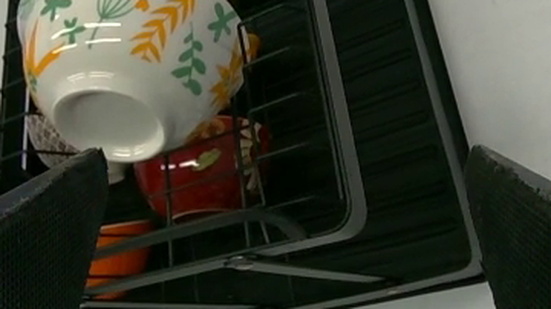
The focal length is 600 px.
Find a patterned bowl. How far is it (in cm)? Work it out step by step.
Location: (132, 51)
Edge pixels: (24, 71), (239, 37)
Apparent size = sqrt((239 - 24)**2 + (71 - 37)**2) = 218 px
Real size ~ 9.9 cm
Depth = focal length * real size / apparent size = 600 * 9.9 / 218 = 27.2 cm
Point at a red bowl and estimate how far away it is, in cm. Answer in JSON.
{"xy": [204, 181], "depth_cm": 44.1}
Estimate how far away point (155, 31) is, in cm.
26.0
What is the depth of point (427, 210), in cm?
46.4
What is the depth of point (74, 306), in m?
0.124
